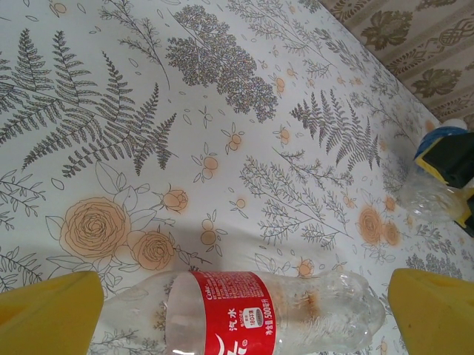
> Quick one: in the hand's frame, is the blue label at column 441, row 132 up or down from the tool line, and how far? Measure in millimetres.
down: 31 millimetres
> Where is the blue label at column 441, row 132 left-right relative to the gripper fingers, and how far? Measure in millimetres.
right: 244 millimetres
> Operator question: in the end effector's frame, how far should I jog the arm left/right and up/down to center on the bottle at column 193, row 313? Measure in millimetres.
left: 27 millimetres and down: 64 millimetres
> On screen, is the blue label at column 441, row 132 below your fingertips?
no
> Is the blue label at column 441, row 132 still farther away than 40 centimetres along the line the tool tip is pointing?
no
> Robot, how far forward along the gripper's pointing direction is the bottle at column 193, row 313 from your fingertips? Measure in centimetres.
3.9 centimetres
